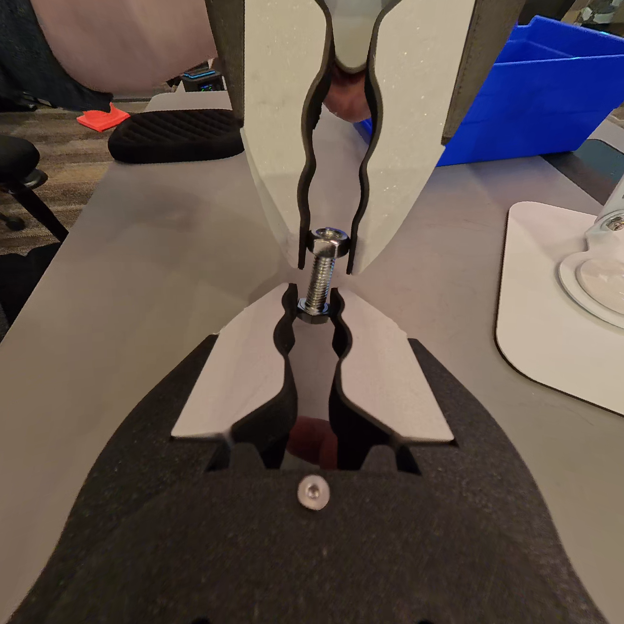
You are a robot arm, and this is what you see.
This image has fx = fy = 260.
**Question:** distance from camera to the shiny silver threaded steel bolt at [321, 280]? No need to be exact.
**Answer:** 118 millimetres.

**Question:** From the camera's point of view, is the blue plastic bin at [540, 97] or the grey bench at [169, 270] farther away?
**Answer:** The blue plastic bin.

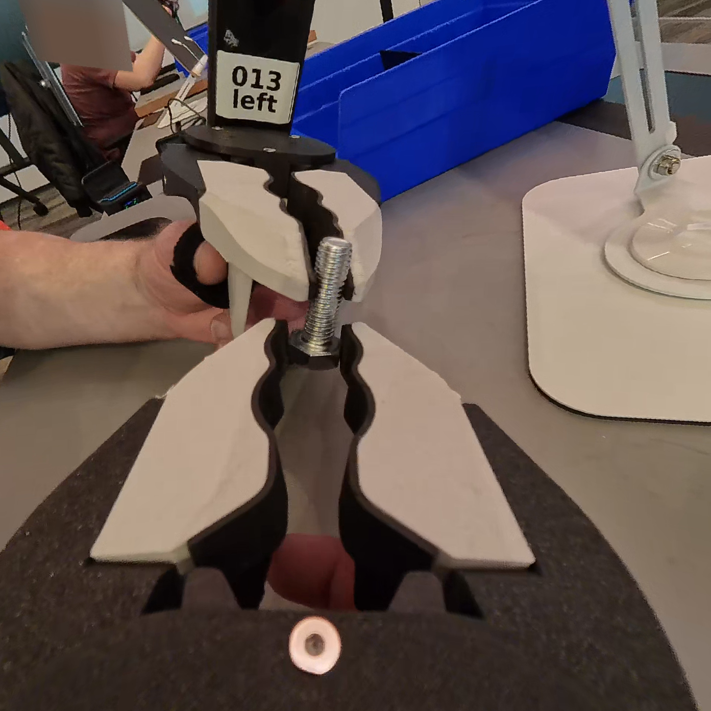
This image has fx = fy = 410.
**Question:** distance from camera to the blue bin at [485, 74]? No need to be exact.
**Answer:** 360 millimetres.

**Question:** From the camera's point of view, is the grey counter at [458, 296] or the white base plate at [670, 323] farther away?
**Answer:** The grey counter.

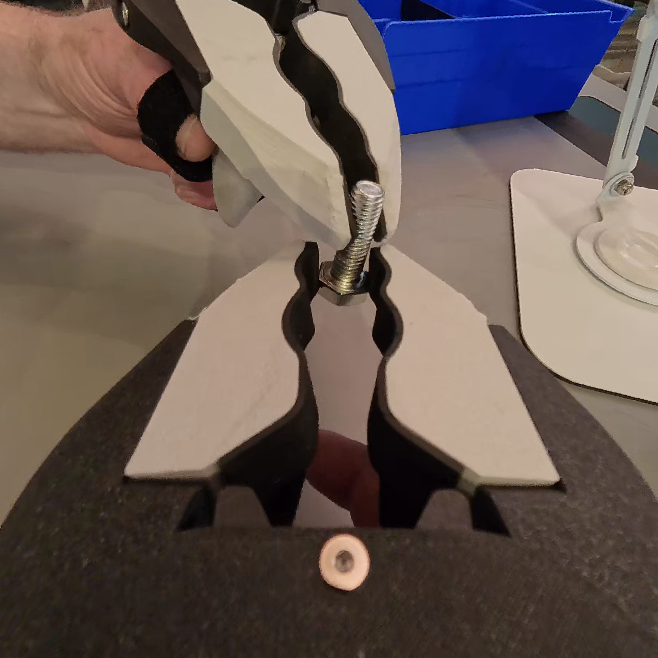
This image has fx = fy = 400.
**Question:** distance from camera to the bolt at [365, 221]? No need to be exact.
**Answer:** 111 millimetres.

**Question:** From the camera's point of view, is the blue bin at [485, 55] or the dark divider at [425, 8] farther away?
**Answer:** The dark divider.

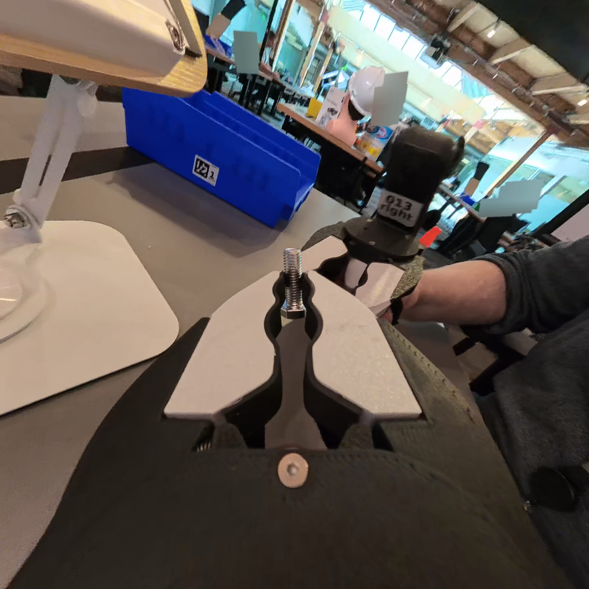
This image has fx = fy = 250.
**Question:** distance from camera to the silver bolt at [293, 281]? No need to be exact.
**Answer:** 136 millimetres.

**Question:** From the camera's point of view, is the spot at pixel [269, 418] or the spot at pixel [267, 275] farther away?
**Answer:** The spot at pixel [267, 275].

